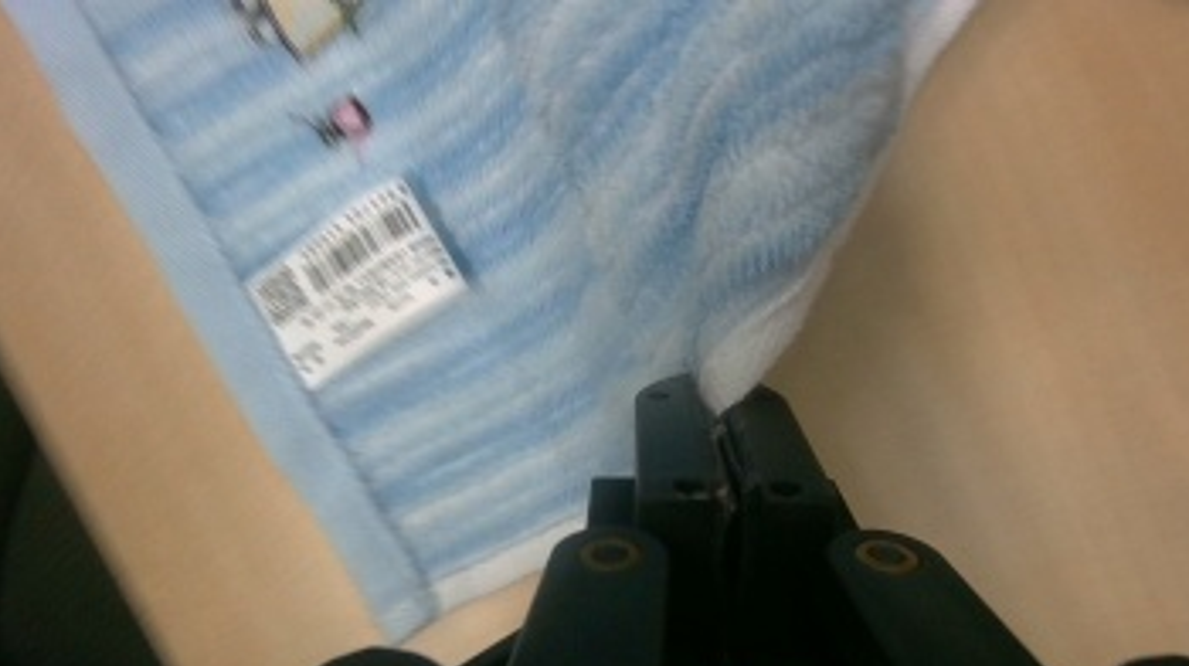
Operator: How wide is the label located at (355, 280), so I know how far to open the claw in m?
Robot: 0.027 m
Operator: how long the label located at (355, 280) in real life
I need it in m.
Robot: 0.041 m
